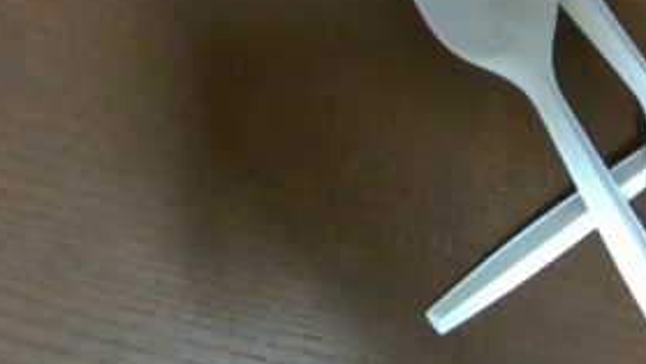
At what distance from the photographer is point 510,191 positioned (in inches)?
8.12

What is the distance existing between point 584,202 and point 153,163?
0.118 metres

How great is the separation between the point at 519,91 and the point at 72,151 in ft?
0.400

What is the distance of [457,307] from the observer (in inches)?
8.02

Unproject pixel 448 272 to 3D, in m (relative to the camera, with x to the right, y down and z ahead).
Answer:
(0.035, 0.025, 0.205)

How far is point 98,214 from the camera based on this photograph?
0.207 metres

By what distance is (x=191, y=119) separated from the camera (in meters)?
0.208

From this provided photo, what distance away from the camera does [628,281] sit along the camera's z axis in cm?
20.1

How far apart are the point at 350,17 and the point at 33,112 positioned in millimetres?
88

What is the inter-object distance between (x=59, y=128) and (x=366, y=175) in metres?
0.082

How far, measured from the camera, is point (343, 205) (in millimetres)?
206

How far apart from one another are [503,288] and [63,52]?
134mm

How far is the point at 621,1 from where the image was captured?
0.685 feet

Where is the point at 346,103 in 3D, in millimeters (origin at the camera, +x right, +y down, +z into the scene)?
(7, -21, 208)

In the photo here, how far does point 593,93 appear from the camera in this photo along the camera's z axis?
20.7 cm

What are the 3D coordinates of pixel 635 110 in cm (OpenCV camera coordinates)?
(8.9, -2.0, 20.7)

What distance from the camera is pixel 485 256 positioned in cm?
20.5

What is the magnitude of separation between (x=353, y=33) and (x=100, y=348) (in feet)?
0.356
